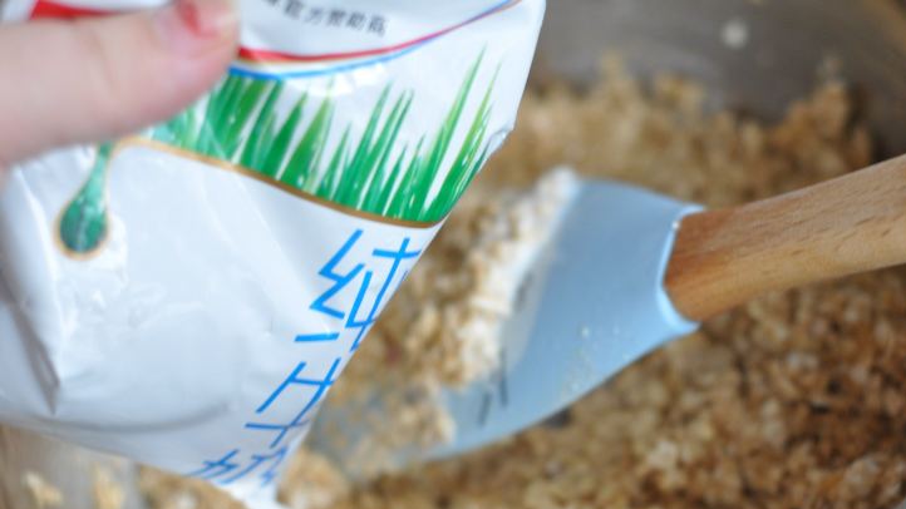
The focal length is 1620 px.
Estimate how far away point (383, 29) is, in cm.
25.4
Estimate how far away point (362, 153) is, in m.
0.258
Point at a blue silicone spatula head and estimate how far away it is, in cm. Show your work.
Location: (562, 320)
Edges: (344, 467), (687, 203)
Apparent size = sqrt((687 - 344)**2 + (467 - 203)**2) = 433 px
True size ~ 9.0 cm
Distance = focal length * true size / apparent size = 1620 * 9.0 / 433 = 33.7 cm
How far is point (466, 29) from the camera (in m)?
0.260
